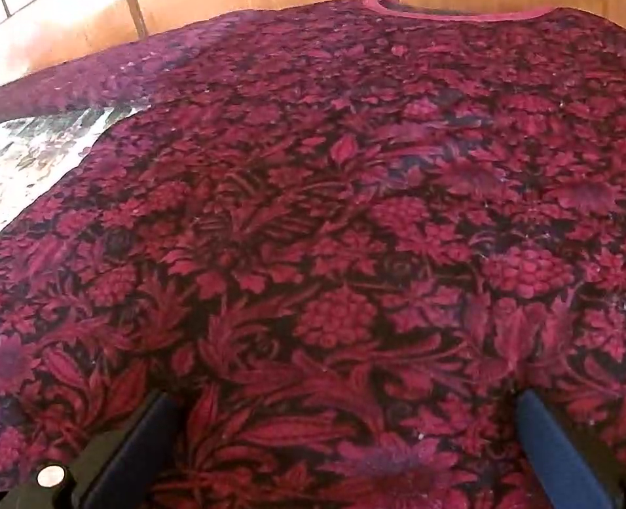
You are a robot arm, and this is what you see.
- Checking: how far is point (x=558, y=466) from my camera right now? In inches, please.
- about 2.8 in
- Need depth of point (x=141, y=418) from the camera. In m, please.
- about 0.091 m
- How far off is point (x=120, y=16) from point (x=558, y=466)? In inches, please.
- about 29.9 in
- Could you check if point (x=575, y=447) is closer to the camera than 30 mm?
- no
